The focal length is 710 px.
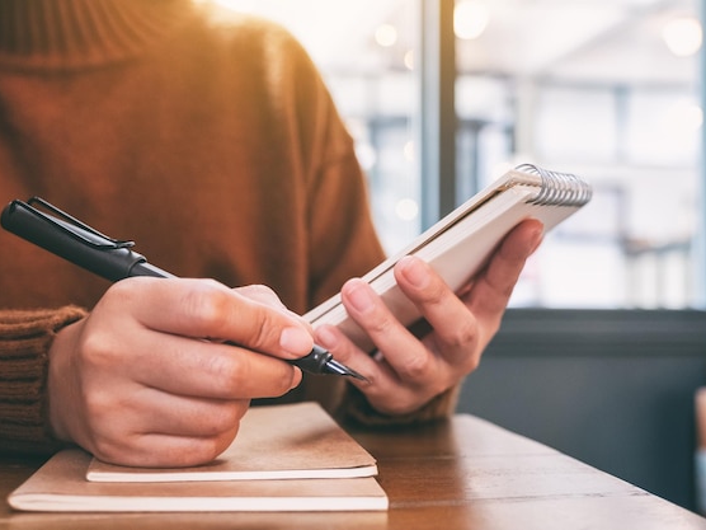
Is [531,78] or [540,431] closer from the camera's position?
[540,431]

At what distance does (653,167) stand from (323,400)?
14.9 feet

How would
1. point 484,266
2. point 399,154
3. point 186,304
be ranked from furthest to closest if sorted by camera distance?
point 399,154
point 484,266
point 186,304

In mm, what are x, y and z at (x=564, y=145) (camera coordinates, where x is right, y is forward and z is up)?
(1544, 5211, 872)

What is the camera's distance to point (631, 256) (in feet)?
13.6

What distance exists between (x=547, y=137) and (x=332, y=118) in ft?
12.6

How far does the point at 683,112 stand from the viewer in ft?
15.7

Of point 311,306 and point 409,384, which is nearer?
point 409,384

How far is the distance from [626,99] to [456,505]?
5543 millimetres

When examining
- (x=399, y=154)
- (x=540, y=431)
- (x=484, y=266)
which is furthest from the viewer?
(x=399, y=154)

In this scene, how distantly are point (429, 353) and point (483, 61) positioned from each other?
12.6ft

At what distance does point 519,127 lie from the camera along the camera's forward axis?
4467mm

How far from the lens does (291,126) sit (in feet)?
3.47

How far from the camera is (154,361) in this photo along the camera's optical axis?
0.44m

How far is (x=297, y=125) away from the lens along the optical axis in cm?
109

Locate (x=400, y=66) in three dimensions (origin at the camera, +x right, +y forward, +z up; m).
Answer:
(0.21, 3.17, 0.88)

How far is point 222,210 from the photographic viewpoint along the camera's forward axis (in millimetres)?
1002

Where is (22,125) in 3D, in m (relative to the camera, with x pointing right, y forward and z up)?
(-0.43, 0.92, 0.18)

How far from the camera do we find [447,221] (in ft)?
1.82

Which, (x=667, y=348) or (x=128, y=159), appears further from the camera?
(x=667, y=348)

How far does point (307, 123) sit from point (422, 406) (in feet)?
1.63

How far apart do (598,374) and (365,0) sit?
1966 mm

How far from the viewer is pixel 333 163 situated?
108cm
